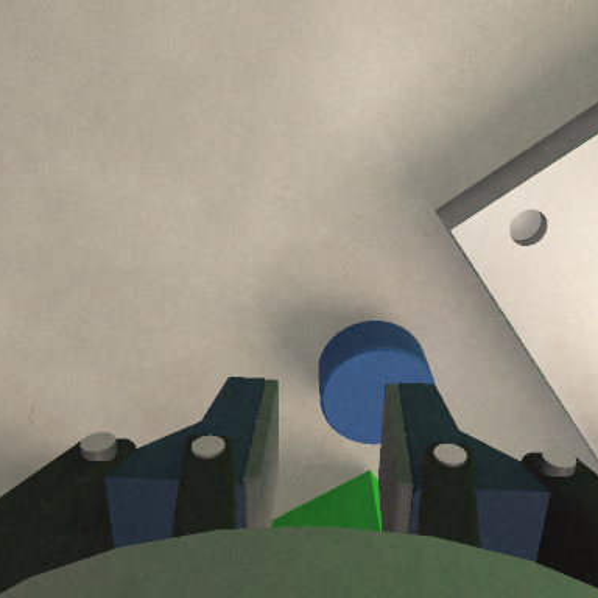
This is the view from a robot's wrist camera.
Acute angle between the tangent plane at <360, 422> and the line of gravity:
90 degrees
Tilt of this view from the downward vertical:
25 degrees
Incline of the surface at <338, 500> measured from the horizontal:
90 degrees
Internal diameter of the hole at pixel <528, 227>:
1.2 centimetres
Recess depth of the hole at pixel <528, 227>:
0.6 centimetres
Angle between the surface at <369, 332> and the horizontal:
90 degrees
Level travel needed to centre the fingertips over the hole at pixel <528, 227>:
6.5 centimetres
